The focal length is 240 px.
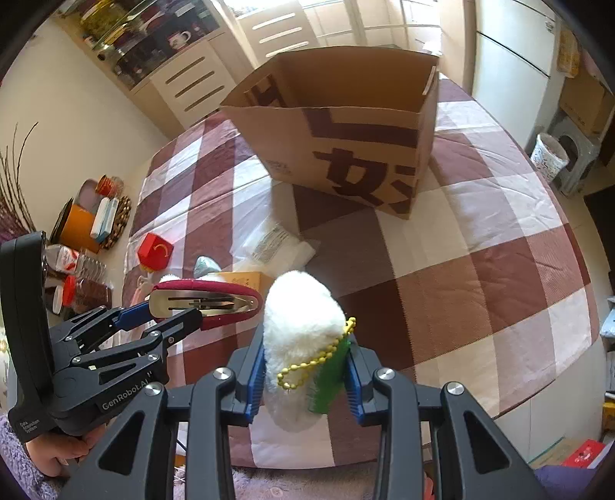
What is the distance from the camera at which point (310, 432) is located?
226 millimetres

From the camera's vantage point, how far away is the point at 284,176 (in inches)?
13.03

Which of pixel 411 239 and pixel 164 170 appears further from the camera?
pixel 164 170

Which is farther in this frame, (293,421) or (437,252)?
(437,252)

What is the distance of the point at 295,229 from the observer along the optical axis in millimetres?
318

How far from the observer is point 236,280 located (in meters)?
0.267

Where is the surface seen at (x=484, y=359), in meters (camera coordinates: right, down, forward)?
(0.204, 0.104, 0.192)

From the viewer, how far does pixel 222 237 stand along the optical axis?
14.00 inches

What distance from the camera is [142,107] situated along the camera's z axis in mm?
860

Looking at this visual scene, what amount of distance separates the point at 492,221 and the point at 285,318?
1.006 ft

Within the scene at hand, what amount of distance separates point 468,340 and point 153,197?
0.668 meters

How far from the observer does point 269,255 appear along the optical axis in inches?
10.98

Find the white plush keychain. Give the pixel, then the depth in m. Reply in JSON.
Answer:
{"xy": [304, 327], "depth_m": 0.084}

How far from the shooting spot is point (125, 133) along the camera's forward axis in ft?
2.573

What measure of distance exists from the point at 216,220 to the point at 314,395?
1.134 feet

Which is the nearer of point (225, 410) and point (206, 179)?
point (225, 410)

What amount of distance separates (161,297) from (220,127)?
0.494 meters

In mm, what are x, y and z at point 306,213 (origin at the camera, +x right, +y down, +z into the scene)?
(6, -73, 321)
